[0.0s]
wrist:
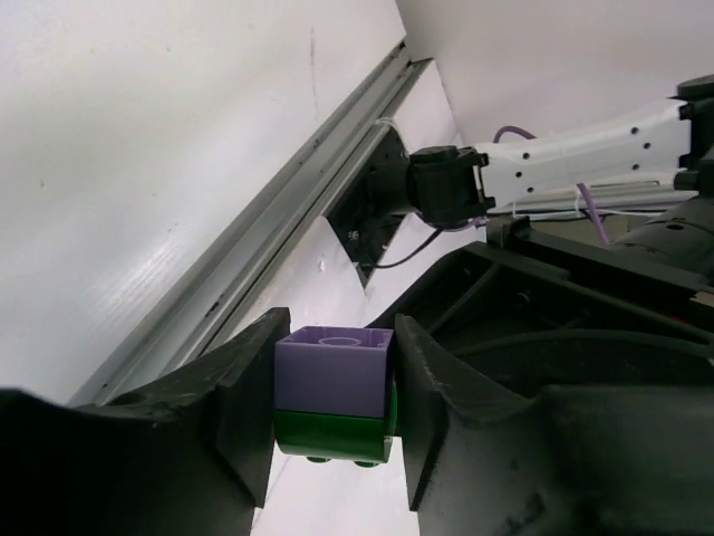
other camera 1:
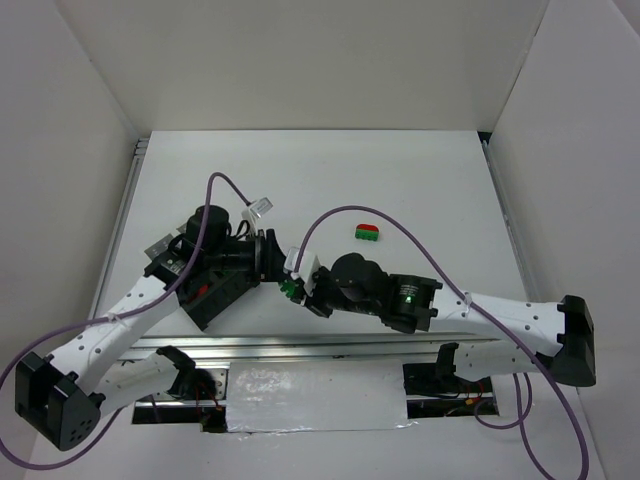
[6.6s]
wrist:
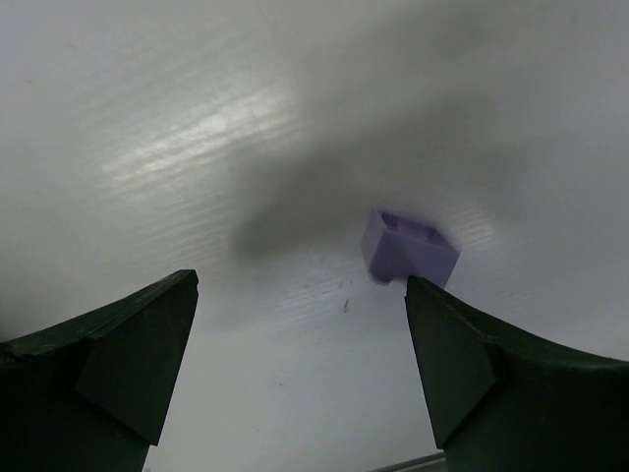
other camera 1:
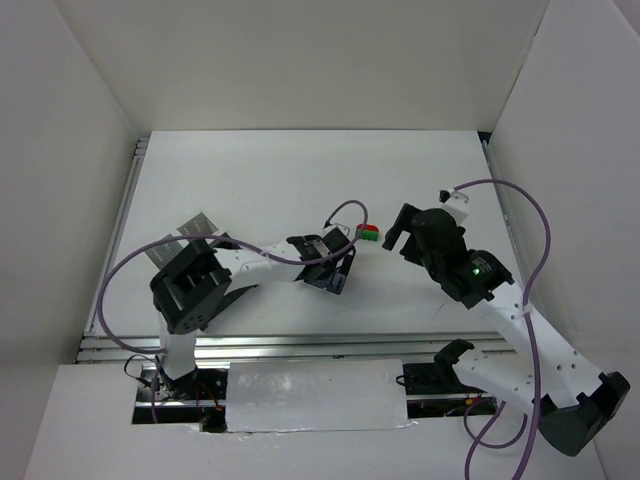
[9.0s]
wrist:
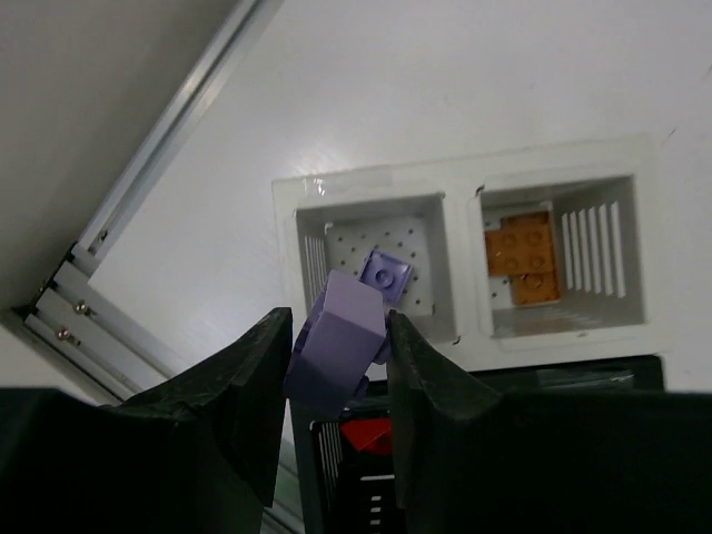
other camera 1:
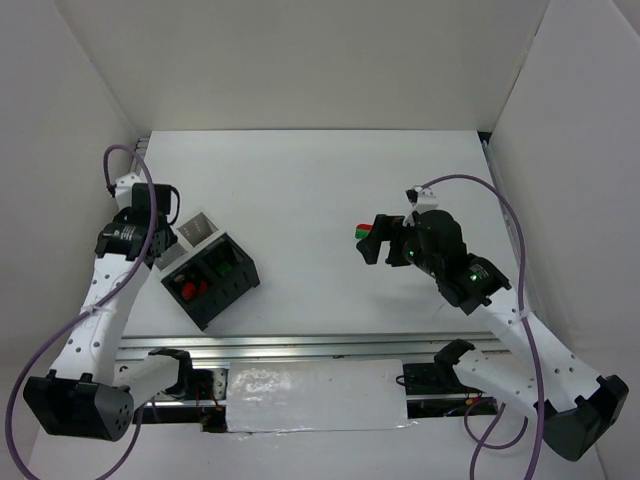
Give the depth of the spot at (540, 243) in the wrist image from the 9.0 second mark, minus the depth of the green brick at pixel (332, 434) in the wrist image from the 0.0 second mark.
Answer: 163 millimetres.
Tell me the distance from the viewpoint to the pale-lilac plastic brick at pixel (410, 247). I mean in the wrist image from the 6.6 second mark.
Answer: About 153 millimetres.
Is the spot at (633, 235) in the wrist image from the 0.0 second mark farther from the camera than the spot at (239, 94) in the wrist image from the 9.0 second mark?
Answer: No.
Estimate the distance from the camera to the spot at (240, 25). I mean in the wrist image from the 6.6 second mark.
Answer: About 150 millimetres.
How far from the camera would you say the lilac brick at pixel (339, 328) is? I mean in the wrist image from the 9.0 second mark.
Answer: About 123 millimetres.
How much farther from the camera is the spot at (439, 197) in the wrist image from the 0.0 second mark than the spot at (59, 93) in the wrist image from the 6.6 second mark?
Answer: 314 millimetres.
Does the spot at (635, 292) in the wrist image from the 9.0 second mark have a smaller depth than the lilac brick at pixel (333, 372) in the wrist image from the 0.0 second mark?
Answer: No.
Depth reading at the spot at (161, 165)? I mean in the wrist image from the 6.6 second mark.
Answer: About 169 millimetres.
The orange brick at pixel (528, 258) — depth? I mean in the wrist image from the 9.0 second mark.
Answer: About 287 millimetres.
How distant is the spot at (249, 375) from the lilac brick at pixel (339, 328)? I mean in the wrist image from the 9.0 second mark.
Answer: About 39 millimetres.
